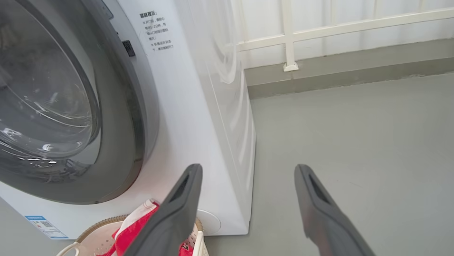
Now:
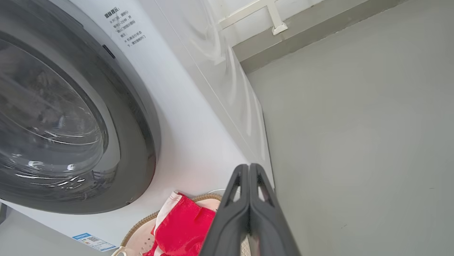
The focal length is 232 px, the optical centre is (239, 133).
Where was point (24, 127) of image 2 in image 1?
[15, 92]
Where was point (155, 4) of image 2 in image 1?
[191, 18]
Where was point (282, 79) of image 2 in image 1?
[281, 115]
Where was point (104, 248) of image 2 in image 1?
[55, 236]
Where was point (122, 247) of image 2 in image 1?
[77, 243]
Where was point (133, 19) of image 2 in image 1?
[166, 27]
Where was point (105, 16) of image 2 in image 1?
[140, 15]
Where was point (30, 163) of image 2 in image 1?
[5, 130]
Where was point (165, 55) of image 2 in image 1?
[186, 69]
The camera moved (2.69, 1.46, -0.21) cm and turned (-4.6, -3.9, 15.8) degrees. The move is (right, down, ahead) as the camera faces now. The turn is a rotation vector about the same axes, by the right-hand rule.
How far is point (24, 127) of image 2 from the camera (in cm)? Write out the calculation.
In image 1: (15, 92)
Lens distortion: too large to triangulate
Estimated depth ~ 47.2 cm
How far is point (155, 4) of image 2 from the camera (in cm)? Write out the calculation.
In image 1: (191, 18)
Lens distortion: small
Without the rotation = (191, 18) rotated by (4.6, 3.9, -15.8) degrees = (173, 12)
Disparity in x = 173 - 155 = 18 px
Pixels from centre = 173 - 239 = -66 px
Depth = (focal length * move right - pixels from centre * move ahead) / disparity = (232 * 2.69 - (-66) * (-0.21)) / 18 = (624.08 - 13.86) / 18 = 610.22 / 18 = 33.9 cm
